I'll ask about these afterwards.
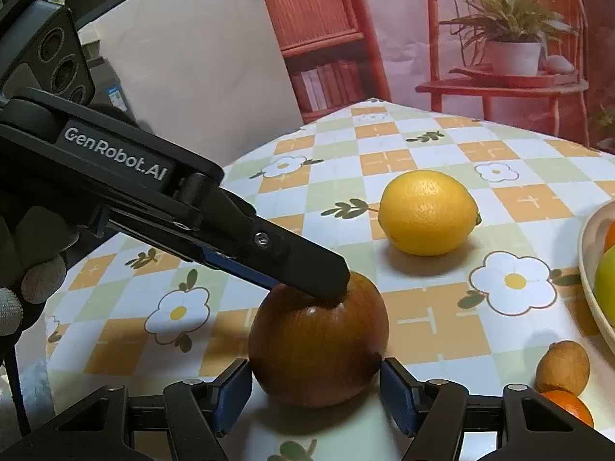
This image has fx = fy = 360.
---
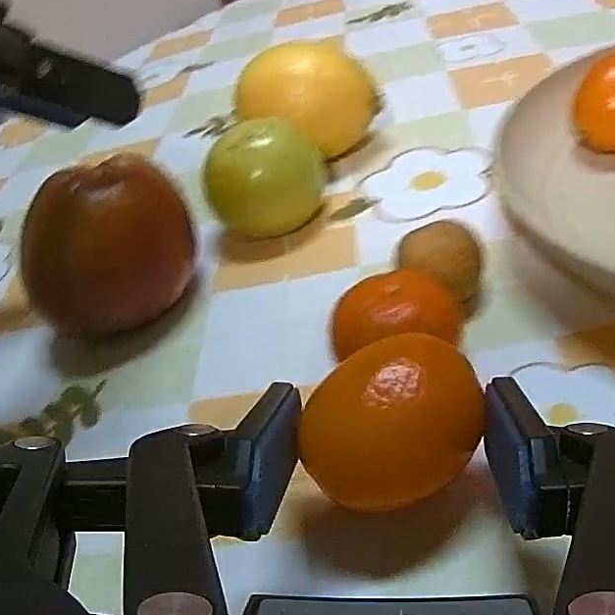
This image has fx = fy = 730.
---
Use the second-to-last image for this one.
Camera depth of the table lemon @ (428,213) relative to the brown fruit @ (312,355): farther.
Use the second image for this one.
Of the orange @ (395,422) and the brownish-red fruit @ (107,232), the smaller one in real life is the orange.
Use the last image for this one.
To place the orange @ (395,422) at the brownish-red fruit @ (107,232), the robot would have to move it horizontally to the left in the image.
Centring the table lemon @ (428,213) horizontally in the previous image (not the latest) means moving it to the left.
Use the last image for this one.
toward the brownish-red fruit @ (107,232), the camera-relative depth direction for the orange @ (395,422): farther
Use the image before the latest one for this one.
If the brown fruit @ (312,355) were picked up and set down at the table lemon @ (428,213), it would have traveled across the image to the right.
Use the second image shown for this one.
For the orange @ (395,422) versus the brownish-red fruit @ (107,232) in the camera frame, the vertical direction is down.
